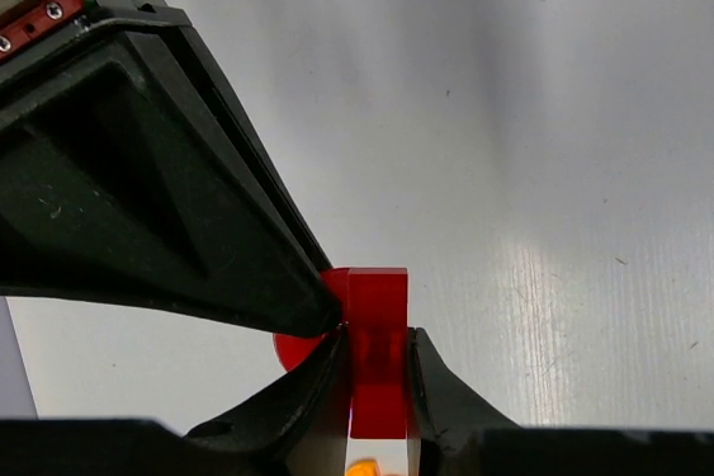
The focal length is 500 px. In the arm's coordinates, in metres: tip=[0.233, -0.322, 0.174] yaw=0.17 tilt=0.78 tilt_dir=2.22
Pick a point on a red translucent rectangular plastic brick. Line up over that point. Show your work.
Red translucent rectangular plastic brick: at (378, 337)
Going straight down, the gripper lands at: (506, 255)
Gap right in the image: about 0.006 m (measured in the arm's xy plane; from this camera angle, the point appears left of the landing spot)
Gap up in the image: about 0.004 m
Image right, in the arm's axes = (cos(yaw), sin(yaw)) = (cos(0.17), sin(0.17)) = (0.986, 0.169)
Image up, in the arm's axes = (-sin(yaw), cos(yaw)) = (-0.169, 0.986)
Move = gap right * image right + gap up * image up = 0.006 * (0.986, 0.169) + 0.004 * (-0.169, 0.986) = (0.005, 0.005) m
Goal = tip + move = (0.233, -0.322) + (0.005, 0.005) = (0.238, -0.317) m
Length of the move = sqrt(0.005^2 + 0.005^2) = 0.007 m
Lined up to begin with (within 0.02 m)? 0.007 < 0.02, so yes
